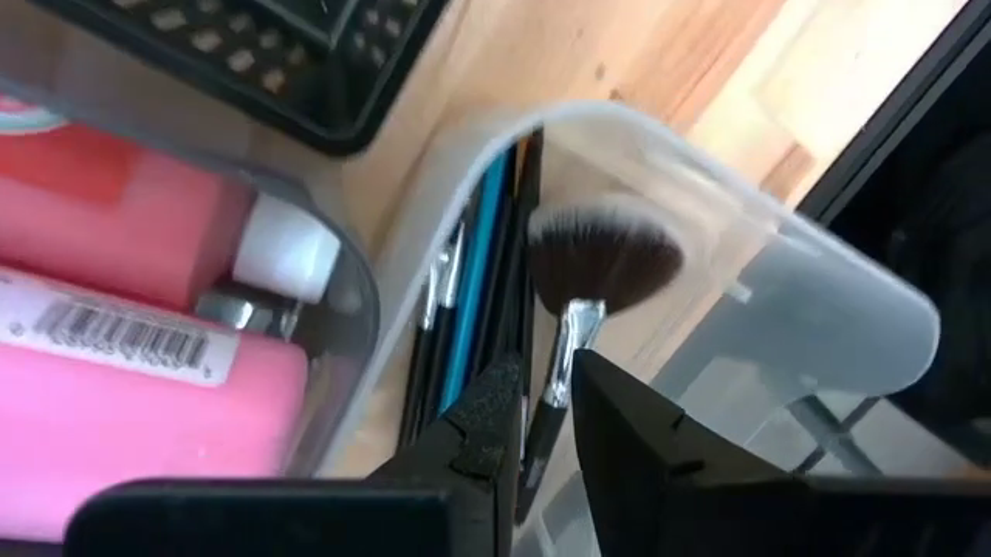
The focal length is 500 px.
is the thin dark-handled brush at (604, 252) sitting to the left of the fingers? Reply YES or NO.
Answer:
NO
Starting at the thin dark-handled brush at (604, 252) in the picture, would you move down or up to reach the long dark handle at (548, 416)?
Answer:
down
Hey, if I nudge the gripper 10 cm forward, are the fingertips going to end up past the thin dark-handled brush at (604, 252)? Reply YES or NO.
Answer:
YES
